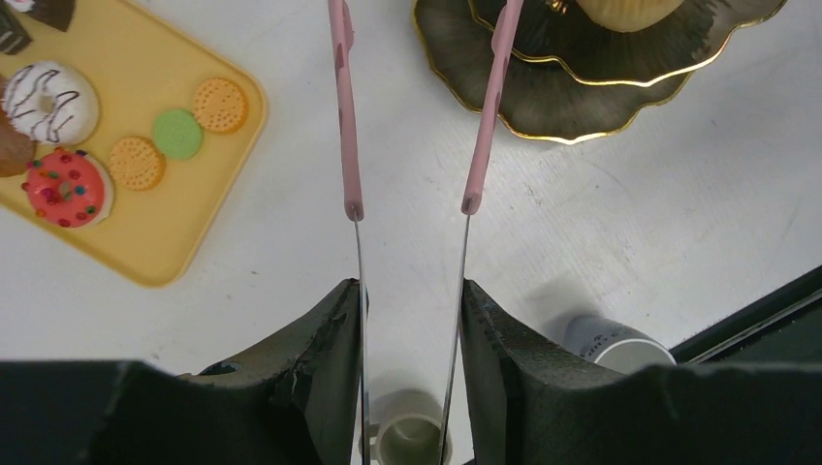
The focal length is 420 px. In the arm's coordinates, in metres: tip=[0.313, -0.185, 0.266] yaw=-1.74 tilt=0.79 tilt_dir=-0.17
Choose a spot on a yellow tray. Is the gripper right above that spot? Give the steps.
Yellow tray: at (165, 253)
Spot straight below the gripper: (417, 233)
Gap right in the picture ≈ -0.236 m
Gap up in the picture ≈ -0.018 m
Picture right, in the arm's axes = (cos(yaw), sin(yaw)) = (cos(-1.74), sin(-1.74)) = (-0.168, -0.986)
Picture up, in the arm's axes = (-sin(yaw), cos(yaw)) = (0.986, -0.168)
Move = gap right × picture right + gap up × picture up = -0.236 × (-0.168, -0.986) + (-0.018) × (0.986, -0.168) = (0.022, 0.236) m
Goal = tip + move = (0.313, -0.185) + (0.022, 0.236) = (0.335, 0.051) m
Distance to move = √(0.022² + 0.236²) = 0.237 m
Lined up (within 0.02 m)? 0.237 ≥ 0.02, so no
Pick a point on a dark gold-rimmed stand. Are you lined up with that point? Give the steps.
Dark gold-rimmed stand: at (544, 106)
Spot straight below the gripper: (417, 233)
Gap right in the picture ≈ 0.103 m
Gap up in the picture ≈ 0.107 m
Picture right, in the arm's axes = (cos(yaw), sin(yaw)) = (cos(-1.74), sin(-1.74)) = (-0.168, -0.986)
Picture up, in the arm's axes = (-sin(yaw), cos(yaw)) = (0.986, -0.168)
Move = gap right × picture right + gap up × picture up = 0.103 × (-0.168, -0.986) + 0.107 × (0.986, -0.168) = (0.088, -0.120) m
Goal = tip + move = (0.313, -0.185) + (0.088, -0.120) = (0.401, -0.305) m
Distance to move = √(0.088² + (-0.120)²) = 0.149 m
Lined up (within 0.02 m)? 0.149 ≥ 0.02, so no
